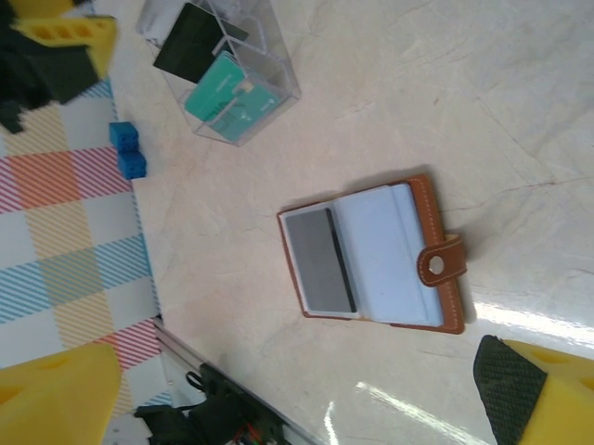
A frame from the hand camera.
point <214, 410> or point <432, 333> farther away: point <214, 410>
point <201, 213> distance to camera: 471mm
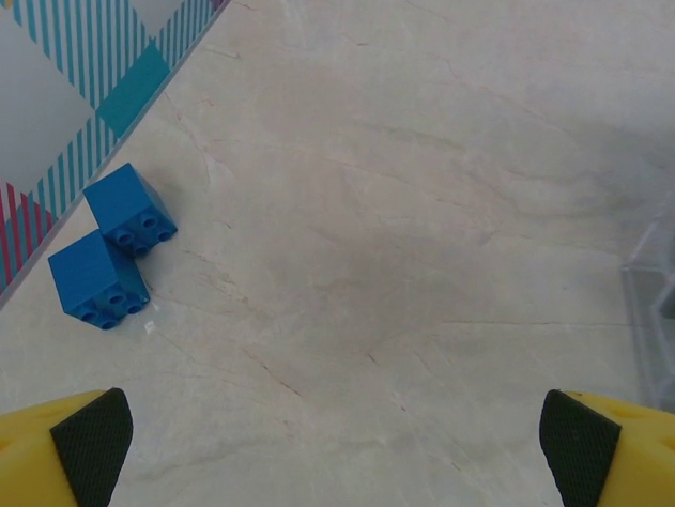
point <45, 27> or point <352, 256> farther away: point <45, 27>
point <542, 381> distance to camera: 192mm
